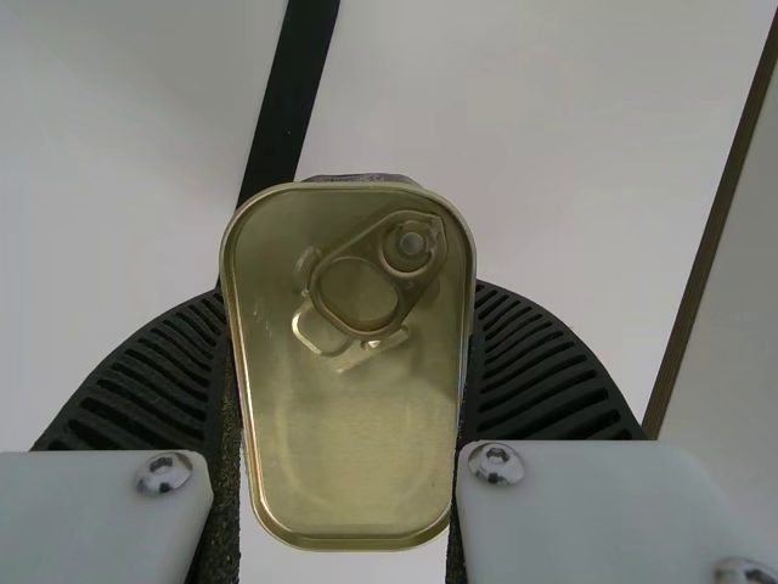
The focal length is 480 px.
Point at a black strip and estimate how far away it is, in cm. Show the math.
Location: (300, 90)
Endpoints: (263, 97), (312, 109)
Size in pixels = sqrt((312 - 263)^2 + (109 - 97)^2) = 50 px
True size: about 2.4 cm
Depth = focal length * true size / size in pixels = 480 * 2.4 / 50 = 23.0 cm
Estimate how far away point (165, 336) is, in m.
0.098
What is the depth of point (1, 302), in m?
0.210
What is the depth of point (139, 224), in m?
0.222
